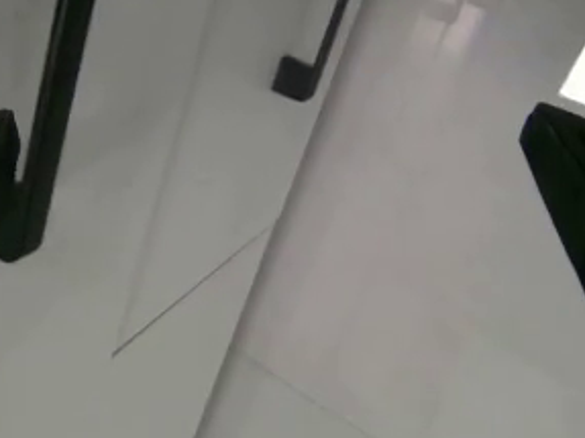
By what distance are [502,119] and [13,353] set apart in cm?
40.1

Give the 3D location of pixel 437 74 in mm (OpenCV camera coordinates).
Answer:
(111, -112, 523)

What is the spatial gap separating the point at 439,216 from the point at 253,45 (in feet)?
1.019

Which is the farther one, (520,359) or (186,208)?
(520,359)

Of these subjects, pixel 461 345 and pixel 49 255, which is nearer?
pixel 49 255

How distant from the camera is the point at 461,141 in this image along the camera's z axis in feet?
1.755

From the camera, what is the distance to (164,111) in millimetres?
251

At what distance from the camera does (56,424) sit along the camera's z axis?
0.999 ft

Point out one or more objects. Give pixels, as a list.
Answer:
- black drawer handle (51,62)

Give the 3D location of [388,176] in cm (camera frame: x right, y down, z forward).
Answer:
(7.9, -3.6, 57.0)

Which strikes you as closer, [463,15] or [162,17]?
[162,17]

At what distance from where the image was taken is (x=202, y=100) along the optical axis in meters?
0.276

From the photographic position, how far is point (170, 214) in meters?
0.305

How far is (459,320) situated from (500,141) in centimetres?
16.4

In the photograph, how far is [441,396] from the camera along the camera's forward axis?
64.0 cm

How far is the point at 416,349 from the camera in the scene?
627mm

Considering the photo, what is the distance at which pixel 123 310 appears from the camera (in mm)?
312
